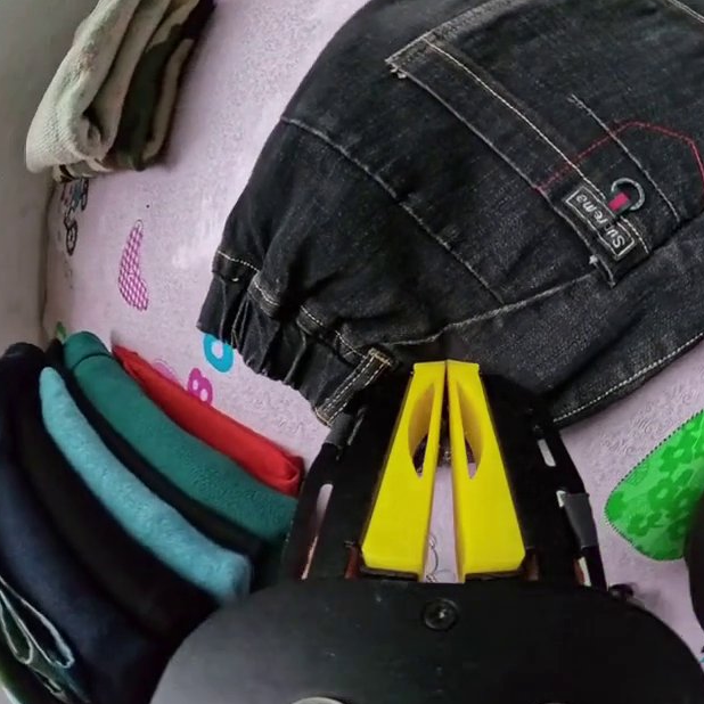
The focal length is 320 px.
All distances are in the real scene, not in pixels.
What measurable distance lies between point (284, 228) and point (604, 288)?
0.173 metres

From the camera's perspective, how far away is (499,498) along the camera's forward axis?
6.5 cm

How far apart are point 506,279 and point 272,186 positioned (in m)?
0.143

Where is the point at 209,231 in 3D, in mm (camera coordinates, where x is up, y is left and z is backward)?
(104, 129, -264)

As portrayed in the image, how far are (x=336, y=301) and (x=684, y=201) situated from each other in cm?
19.7

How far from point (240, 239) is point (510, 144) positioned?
0.543 feet

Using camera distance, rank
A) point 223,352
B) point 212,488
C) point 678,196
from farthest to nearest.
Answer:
1. point 223,352
2. point 212,488
3. point 678,196

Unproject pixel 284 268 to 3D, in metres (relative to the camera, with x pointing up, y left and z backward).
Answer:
(0.046, 0.039, -0.176)

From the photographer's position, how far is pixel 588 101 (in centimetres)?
10.4

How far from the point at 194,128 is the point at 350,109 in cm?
19.6

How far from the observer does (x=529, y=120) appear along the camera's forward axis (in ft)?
0.400

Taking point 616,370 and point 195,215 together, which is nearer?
point 616,370

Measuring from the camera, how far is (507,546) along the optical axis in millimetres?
55

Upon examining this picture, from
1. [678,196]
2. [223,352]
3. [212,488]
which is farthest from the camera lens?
[223,352]

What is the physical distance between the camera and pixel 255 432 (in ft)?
0.990

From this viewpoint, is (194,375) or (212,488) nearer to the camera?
(212,488)

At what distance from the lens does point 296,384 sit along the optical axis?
8.43 inches

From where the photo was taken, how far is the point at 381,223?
6.18 inches

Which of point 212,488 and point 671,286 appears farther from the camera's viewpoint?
point 212,488

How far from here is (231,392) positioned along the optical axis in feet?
0.992

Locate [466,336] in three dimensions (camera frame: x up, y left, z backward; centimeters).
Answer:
(0.9, -6.2, -16.7)

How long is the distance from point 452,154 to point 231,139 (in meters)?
0.190

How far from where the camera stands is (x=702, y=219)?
87mm
